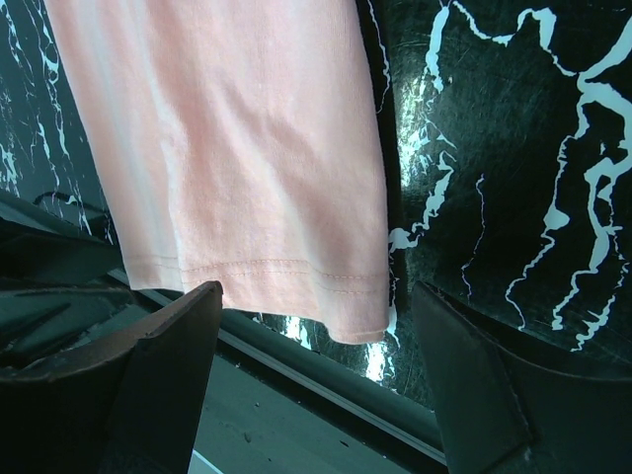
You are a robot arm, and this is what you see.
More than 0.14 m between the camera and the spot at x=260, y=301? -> yep
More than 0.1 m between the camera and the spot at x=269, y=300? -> yep
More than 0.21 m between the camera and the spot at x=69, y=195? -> yep
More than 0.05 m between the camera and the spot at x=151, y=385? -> yep
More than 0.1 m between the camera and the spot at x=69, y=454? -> nope
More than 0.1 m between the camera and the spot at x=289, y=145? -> yep
